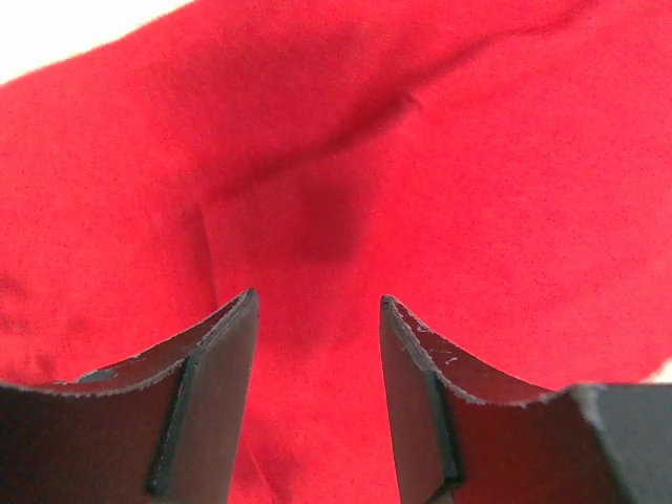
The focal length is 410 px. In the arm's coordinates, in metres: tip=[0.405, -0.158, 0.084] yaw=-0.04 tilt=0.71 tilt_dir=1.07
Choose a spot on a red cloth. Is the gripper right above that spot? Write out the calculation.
Red cloth: at (460, 158)
Going straight down, the gripper lands at: (281, 262)
Gap right in the image: about 0.100 m
Gap up in the image: about 0.050 m
Image right, in the arm's axes = (cos(yaw), sin(yaw)) = (cos(-0.04), sin(-0.04)) = (0.999, -0.040)
Image up, in the arm's axes = (-sin(yaw), cos(yaw)) = (0.040, 0.999)
Move = gap right * image right + gap up * image up = 0.100 * (0.999, -0.040) + 0.050 * (0.040, 0.999) = (0.102, 0.046) m
Goal = tip + move = (0.405, -0.158) + (0.102, 0.046) = (0.507, -0.112) m
Distance to move = sqrt(0.102^2 + 0.046^2) = 0.112 m
Lined up (within 0.02 m)? 0.112 >= 0.02, so no
